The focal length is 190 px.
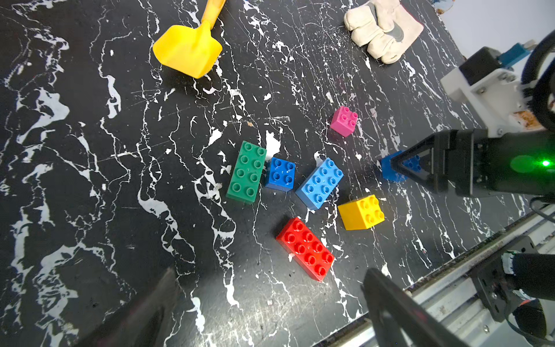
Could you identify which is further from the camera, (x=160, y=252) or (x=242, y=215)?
(x=242, y=215)

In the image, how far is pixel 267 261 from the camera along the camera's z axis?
218 millimetres

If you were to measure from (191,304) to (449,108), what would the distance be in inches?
23.48

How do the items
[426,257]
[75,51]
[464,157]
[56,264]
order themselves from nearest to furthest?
[56,264]
[464,157]
[75,51]
[426,257]

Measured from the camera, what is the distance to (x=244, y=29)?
308mm

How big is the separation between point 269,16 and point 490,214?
542 millimetres

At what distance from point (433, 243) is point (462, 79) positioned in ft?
0.749

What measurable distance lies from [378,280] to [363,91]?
1.137 feet

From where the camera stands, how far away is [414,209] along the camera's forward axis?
12.35 inches

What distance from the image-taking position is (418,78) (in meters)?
0.429

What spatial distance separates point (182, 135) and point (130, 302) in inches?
7.32

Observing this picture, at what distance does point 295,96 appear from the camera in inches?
11.85

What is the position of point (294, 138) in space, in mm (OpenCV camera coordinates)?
(33, -42, 278)

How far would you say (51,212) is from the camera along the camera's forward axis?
17.2 centimetres

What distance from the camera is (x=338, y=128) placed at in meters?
0.293

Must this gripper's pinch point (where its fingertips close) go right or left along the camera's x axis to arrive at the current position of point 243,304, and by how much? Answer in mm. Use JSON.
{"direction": "left", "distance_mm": 29}

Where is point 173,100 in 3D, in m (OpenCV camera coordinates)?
(-0.120, -0.080, 0.237)

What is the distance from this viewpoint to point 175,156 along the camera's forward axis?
0.219 m

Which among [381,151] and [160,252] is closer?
[160,252]

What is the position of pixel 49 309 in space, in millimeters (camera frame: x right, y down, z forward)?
(-177, 105, 154)

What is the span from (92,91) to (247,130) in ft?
0.568

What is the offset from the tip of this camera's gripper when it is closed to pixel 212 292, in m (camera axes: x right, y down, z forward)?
(-0.059, 0.064, 0.098)

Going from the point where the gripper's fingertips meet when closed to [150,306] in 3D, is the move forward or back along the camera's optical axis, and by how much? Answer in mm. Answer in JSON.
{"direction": "back", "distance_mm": 19}

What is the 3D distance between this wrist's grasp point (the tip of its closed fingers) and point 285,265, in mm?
139

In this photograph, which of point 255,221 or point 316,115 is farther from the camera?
point 316,115

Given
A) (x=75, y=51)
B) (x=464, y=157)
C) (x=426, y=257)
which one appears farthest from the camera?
(x=426, y=257)

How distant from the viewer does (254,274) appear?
0.688 feet
